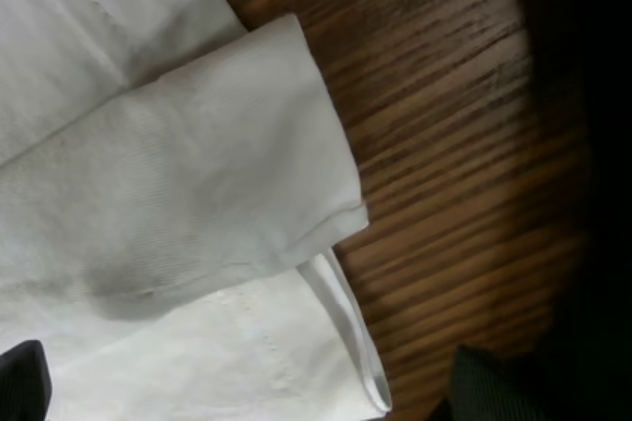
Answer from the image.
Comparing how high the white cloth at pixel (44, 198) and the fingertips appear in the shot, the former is higher.
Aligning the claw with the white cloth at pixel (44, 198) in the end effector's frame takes 0.047 m to the left and 0.026 m up.
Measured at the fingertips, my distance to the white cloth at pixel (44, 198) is 0.058 m.
